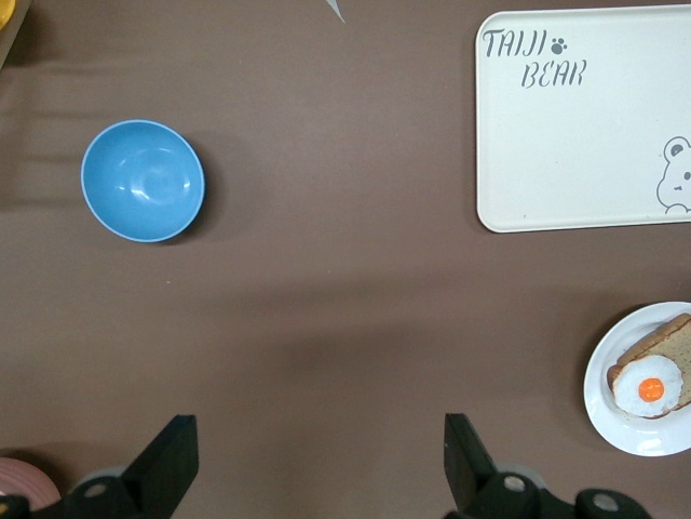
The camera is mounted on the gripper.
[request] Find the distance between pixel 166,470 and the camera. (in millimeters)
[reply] Roughly 125 mm.
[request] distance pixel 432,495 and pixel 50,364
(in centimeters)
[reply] Roughly 55.0 cm.
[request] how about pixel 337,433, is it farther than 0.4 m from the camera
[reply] Yes.
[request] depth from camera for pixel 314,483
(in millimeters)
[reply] Roughly 583 mm.
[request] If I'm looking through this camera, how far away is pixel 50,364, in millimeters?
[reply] Roughly 539 mm.
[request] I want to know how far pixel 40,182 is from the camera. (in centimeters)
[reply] Roughly 50.5 cm.
